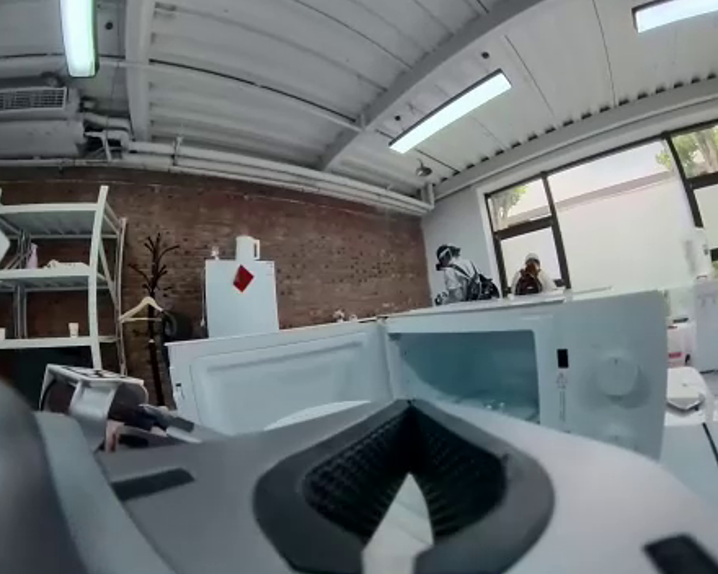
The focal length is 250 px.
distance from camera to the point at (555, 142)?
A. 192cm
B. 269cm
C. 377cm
A
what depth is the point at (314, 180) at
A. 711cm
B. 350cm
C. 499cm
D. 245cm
D
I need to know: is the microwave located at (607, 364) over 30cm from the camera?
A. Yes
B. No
B
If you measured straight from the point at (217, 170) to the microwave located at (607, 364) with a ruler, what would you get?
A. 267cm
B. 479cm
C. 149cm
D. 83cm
A
